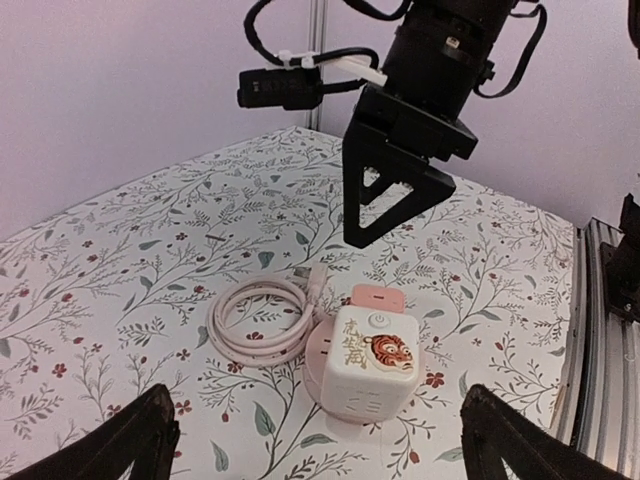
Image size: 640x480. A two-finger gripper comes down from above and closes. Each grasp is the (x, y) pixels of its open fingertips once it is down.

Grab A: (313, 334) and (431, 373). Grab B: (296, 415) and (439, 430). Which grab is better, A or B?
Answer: A

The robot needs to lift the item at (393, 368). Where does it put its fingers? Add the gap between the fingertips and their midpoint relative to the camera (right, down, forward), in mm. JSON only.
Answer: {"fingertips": [[313, 356], [423, 375]], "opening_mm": 78, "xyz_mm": [35, 90, 218]}

